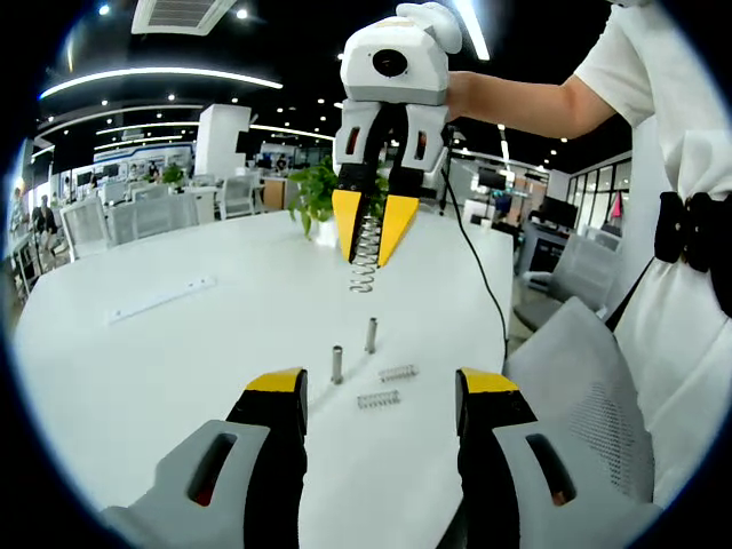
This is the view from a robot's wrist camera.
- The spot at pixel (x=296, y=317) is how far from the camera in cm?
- The depth is 40.6 centimetres.
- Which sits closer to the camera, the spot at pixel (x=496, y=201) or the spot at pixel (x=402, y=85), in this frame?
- The spot at pixel (x=402, y=85) sits closer.
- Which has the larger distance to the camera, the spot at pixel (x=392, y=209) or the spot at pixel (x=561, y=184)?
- The spot at pixel (x=561, y=184) is further.
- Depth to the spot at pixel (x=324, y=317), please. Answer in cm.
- Estimated at 42.2 centimetres.
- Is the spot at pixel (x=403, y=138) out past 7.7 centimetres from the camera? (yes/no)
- Yes
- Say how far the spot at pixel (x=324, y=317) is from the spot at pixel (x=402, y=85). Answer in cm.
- Looks like 37.7 centimetres.
